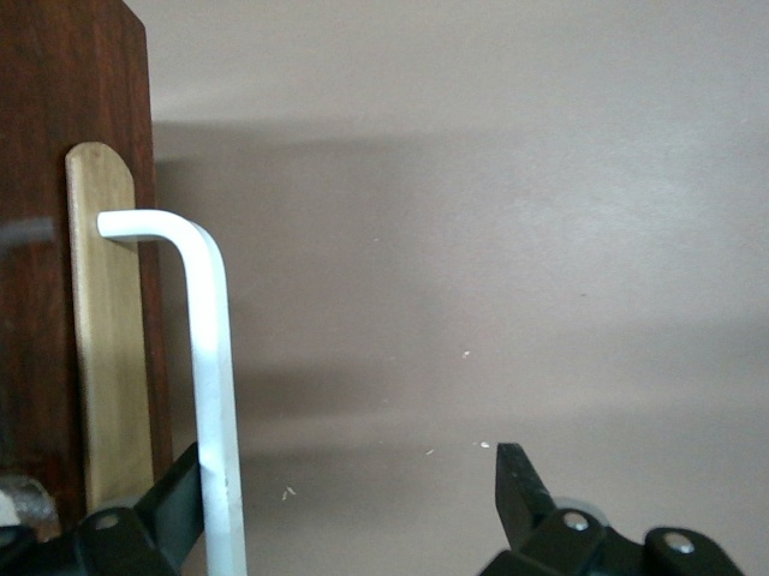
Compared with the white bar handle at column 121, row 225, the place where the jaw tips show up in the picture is lower.
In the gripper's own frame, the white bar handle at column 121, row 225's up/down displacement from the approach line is 8.5 cm up.
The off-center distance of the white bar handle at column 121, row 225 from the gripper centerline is 7.2 cm left.
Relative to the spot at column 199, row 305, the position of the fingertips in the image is lower.
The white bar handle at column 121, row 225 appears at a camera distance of 14.3 cm.
